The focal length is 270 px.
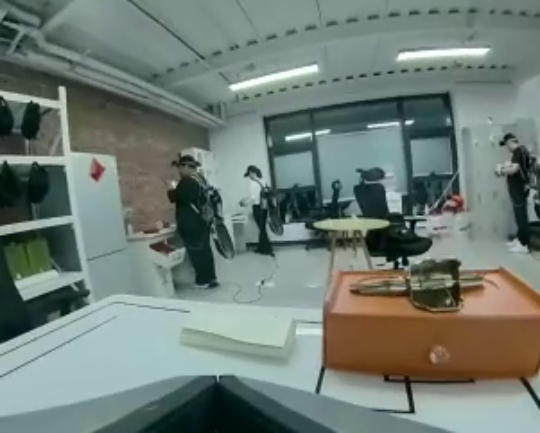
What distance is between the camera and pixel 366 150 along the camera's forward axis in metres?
4.898

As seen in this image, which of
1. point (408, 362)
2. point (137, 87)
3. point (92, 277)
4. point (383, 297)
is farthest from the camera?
point (137, 87)

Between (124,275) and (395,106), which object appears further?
(395,106)

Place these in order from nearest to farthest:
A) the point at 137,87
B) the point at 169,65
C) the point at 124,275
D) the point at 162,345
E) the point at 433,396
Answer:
the point at 433,396
the point at 162,345
the point at 124,275
the point at 137,87
the point at 169,65

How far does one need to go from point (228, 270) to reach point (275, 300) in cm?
131.6

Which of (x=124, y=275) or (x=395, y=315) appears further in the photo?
(x=124, y=275)

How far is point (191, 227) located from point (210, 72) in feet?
6.986

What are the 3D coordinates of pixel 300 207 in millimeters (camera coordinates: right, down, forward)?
(581, -173, 5177)

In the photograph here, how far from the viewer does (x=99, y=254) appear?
1888 millimetres

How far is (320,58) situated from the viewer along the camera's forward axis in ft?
12.672

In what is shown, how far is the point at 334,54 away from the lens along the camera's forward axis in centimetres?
377.8

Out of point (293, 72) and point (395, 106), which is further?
point (395, 106)

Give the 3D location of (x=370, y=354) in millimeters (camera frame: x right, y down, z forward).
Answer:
(113, 146, 268)

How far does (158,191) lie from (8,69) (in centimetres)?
239.5

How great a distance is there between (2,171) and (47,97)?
1.417m

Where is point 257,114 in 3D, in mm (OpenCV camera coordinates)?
(-207, -1968, 5088)

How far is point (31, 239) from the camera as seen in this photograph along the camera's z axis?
4.839 ft

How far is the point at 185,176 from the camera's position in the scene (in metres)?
2.867

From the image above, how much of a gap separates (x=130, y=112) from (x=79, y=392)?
3789mm

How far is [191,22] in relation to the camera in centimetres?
253.2

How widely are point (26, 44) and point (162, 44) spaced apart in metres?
1.564

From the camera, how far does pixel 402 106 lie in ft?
15.482

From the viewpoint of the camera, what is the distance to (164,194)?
3766 millimetres
